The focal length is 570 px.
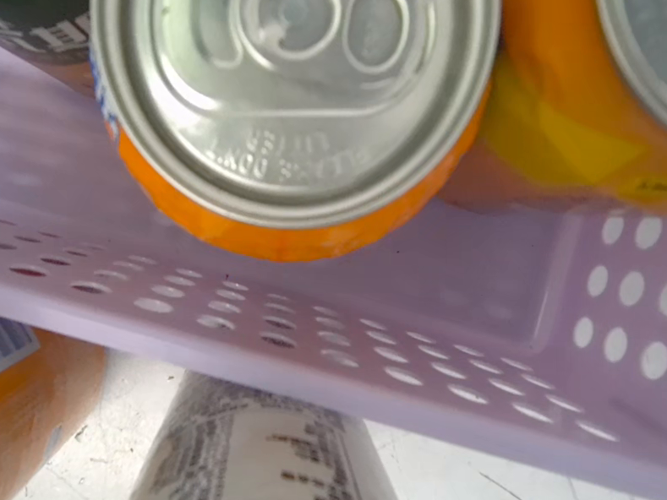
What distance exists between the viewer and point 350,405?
0.114 metres

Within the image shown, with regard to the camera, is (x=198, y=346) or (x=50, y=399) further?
(x=50, y=399)

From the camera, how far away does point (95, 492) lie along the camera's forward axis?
0.637 ft

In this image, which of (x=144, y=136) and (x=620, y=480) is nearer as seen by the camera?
(x=144, y=136)

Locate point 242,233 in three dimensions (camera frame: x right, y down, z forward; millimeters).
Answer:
(-14, -2, 86)

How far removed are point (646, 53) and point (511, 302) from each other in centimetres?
12.4

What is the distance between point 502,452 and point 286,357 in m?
0.047

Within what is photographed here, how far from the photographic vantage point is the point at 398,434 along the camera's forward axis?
0.202m

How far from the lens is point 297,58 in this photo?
0.080m

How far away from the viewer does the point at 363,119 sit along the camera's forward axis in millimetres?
82

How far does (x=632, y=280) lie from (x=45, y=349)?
157 millimetres

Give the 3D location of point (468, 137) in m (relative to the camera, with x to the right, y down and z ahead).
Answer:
(0.019, -0.016, 0.088)

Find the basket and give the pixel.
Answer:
[261, 315]

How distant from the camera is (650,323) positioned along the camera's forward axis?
0.153 metres

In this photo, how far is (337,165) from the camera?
0.082 m

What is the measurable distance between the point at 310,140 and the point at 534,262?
13.8 centimetres

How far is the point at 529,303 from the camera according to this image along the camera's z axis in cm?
20.1

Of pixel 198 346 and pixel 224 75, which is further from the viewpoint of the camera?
pixel 198 346
